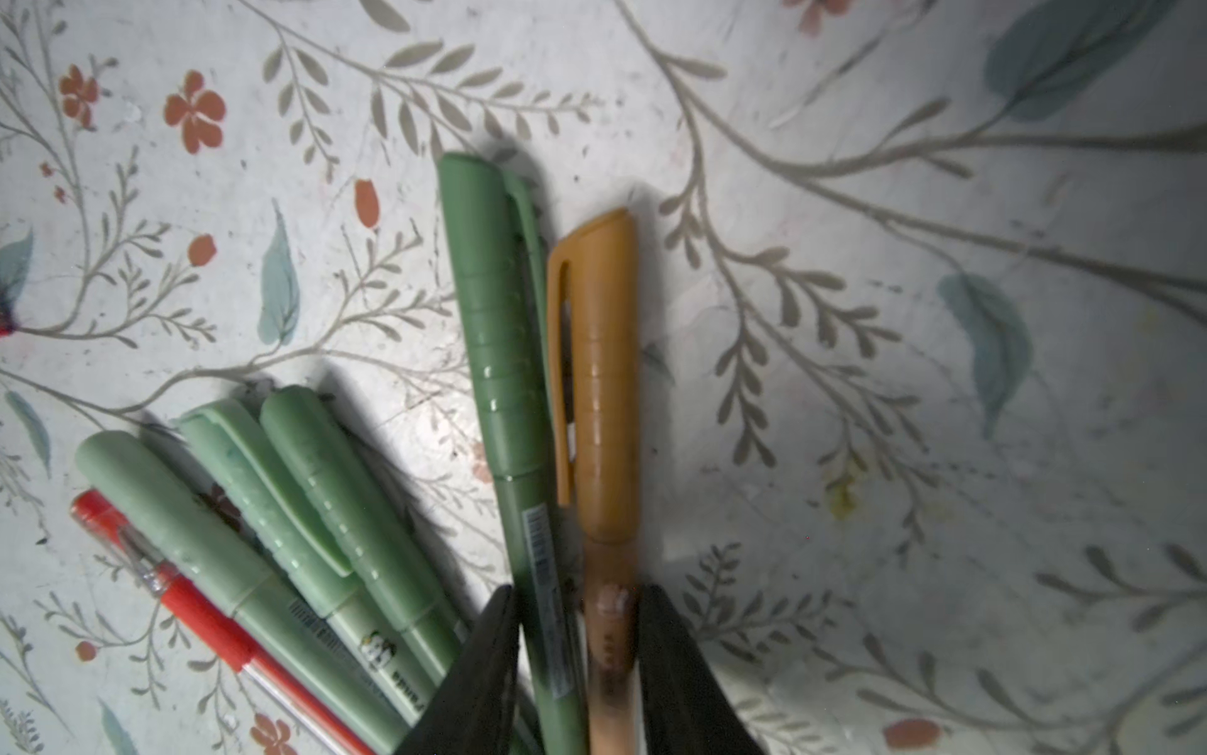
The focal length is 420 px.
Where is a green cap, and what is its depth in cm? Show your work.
Location: (232, 449)
Edges: (201, 407), (348, 599)
Apparent size = √((348 - 201)² + (599 - 407)²) = 242 px
Actual size ≈ 5.4 cm
Distance = focal length · actual size / apparent size = 420 · 5.4 / 242 = 9.4 cm
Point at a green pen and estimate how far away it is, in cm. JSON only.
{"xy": [488, 202], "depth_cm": 7.8}
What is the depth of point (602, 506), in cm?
8.0
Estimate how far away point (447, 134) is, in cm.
8.7
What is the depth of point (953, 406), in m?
0.076
